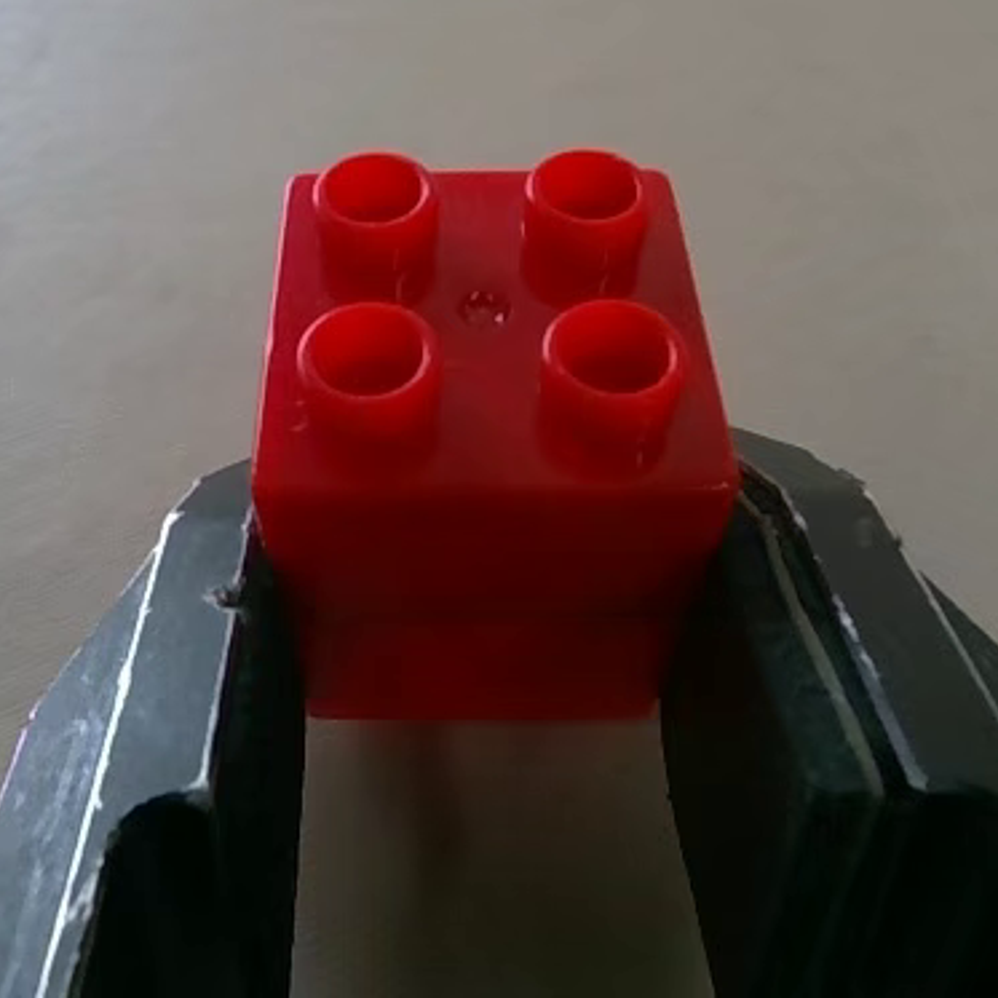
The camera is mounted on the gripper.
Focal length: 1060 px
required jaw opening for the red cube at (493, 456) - 3.1 cm
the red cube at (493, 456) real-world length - 4.4 cm
